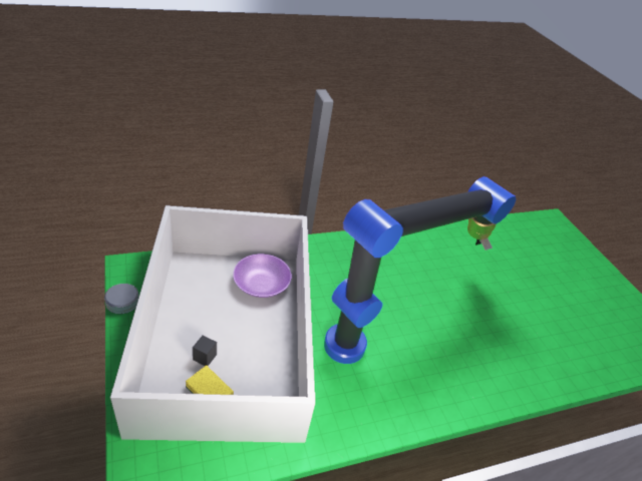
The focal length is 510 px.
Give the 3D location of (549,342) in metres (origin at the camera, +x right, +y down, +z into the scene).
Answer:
(0.664, 0.296, 1.471)

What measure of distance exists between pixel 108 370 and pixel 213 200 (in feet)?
5.645

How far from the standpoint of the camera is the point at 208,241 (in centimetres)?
150.6

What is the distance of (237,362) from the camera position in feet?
4.181

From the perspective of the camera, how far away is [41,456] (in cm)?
171.3

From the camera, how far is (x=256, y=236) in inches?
59.22

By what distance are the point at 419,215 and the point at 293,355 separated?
1.641 ft

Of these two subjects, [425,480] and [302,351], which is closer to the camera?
[302,351]

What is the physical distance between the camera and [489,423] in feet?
4.091

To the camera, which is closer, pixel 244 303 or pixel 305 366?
pixel 305 366

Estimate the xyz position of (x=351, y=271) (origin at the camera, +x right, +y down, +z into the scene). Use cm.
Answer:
(6.9, 6.9, 113.8)

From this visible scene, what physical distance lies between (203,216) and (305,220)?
29.2 cm

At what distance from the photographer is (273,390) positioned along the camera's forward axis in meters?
1.230

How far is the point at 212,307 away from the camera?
1.393m

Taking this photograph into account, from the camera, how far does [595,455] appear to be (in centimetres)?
112.7

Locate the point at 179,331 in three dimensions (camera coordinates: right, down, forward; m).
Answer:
(-0.370, 0.237, 1.320)

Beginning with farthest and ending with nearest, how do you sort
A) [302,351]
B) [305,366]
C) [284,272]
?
[284,272] → [302,351] → [305,366]

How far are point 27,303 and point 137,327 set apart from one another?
135.0 cm

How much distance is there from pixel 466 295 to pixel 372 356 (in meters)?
0.409

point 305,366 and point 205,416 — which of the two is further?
point 305,366

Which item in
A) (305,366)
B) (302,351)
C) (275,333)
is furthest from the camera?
(275,333)

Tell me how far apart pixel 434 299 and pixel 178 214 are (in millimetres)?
799

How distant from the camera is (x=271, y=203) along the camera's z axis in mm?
2897
